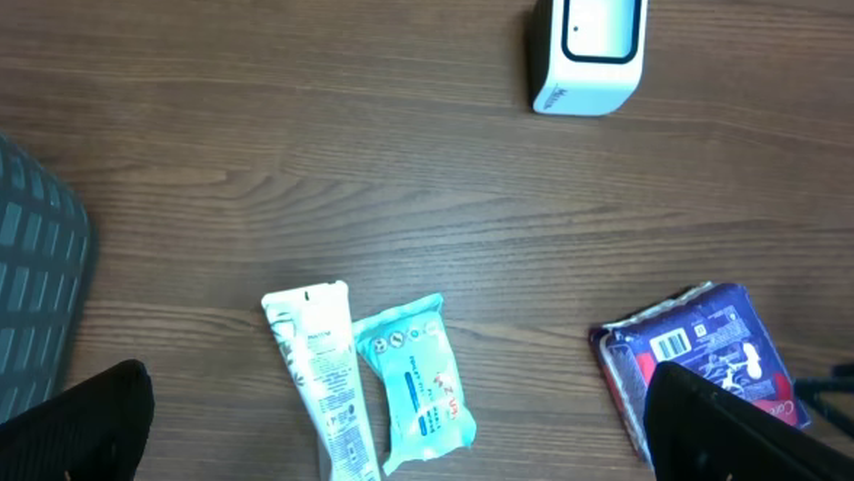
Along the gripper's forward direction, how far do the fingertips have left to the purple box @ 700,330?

That'd be 23.7 centimeters.

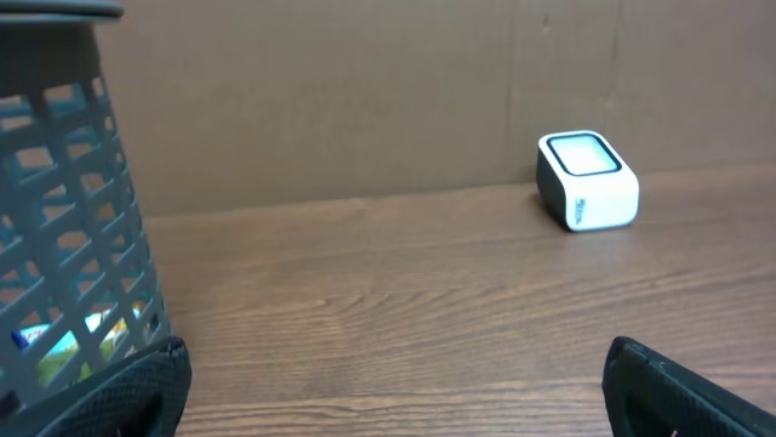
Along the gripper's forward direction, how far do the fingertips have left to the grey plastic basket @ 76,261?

That'd be 10.6 centimeters.

